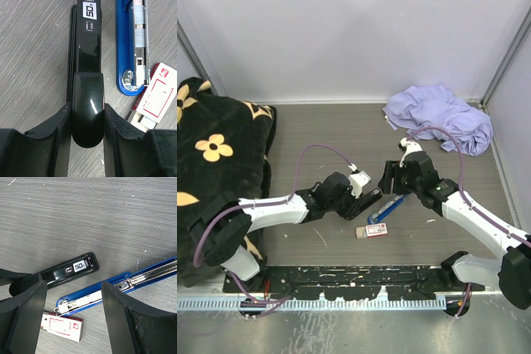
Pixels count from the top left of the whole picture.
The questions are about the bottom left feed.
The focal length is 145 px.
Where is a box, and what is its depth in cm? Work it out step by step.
Location: (65, 326)
Opposite edges: (59, 336), (64, 316)
Size in pixels = sqrt((64 - 59)**2 + (336 - 316)**2) = 21 px
Real size ~ 4.1 cm
Depth = focal length * real size / size in pixels = 145 * 4.1 / 21 = 28.3 cm
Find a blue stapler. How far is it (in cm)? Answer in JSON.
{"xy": [125, 284], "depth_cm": 21.8}
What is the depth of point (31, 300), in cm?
10.2
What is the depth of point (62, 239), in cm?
28.0
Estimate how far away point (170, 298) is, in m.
0.221
